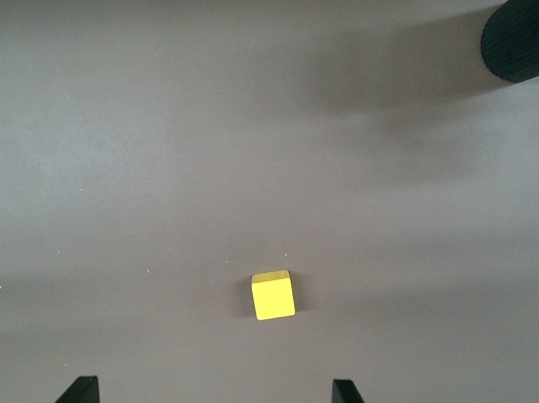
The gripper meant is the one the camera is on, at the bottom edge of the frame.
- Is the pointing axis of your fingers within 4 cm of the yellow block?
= no
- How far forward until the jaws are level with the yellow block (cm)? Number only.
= 32.9
